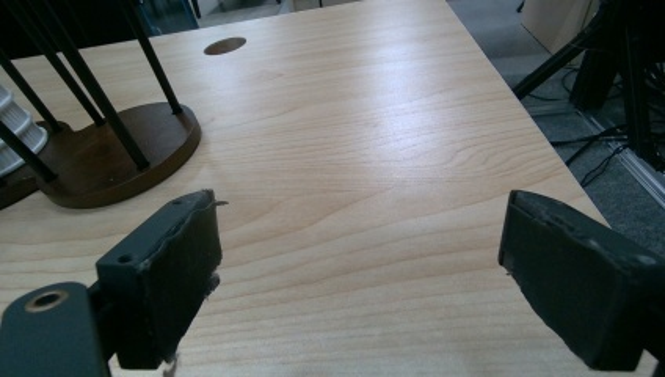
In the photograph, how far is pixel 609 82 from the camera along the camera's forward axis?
117.0 centimetres

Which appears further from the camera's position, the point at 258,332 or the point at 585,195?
the point at 585,195

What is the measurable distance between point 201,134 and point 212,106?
4.2cm

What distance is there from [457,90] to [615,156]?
3.662 ft

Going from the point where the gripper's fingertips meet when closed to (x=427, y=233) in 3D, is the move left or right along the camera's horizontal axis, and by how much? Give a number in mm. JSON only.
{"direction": "right", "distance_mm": 34}

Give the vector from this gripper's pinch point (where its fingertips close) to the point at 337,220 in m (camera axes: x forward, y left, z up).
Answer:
(0.056, 0.006, -0.009)

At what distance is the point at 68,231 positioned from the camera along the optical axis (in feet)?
0.640

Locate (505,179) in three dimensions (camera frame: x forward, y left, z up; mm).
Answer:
(170, -87, 4)

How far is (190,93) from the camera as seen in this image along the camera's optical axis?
0.307 m

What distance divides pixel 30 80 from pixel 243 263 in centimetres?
44.4

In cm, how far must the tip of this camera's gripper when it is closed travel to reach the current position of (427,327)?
5.2

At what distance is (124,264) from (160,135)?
0.649 ft

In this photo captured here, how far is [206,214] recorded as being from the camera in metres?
0.087

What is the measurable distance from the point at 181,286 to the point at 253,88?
24.6 cm

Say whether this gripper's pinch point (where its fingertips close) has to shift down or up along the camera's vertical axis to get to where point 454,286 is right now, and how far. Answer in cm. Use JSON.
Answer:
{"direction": "down", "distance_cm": 3.2}

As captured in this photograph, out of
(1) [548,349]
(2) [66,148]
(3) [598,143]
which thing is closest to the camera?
(1) [548,349]

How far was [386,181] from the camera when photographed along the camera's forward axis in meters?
0.183

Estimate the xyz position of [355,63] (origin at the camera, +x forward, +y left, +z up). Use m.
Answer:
(0.298, -0.021, 0.109)

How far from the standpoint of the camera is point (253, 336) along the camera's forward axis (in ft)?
0.431

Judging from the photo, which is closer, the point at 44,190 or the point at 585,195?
the point at 585,195

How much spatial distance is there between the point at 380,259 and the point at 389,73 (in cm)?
17.9

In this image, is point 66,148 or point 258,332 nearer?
point 258,332

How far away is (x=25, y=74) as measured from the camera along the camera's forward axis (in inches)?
17.05

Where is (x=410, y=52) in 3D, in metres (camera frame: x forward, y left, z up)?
(0.296, -0.068, 0.118)

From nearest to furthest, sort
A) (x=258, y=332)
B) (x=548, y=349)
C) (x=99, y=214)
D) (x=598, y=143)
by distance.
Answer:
(x=548, y=349) → (x=258, y=332) → (x=99, y=214) → (x=598, y=143)

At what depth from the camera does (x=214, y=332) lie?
0.135 m

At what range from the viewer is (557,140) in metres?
1.143
